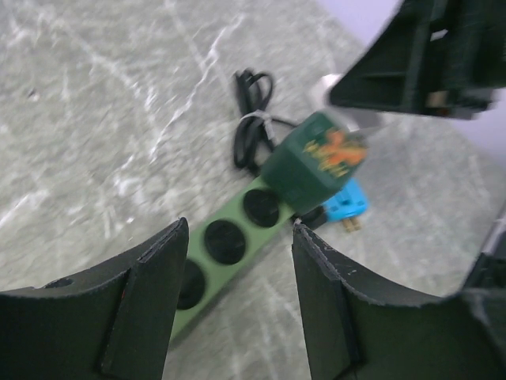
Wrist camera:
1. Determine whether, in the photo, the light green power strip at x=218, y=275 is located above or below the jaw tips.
below
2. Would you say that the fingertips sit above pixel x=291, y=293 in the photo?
yes
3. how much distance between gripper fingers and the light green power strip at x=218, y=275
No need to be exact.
4 inches
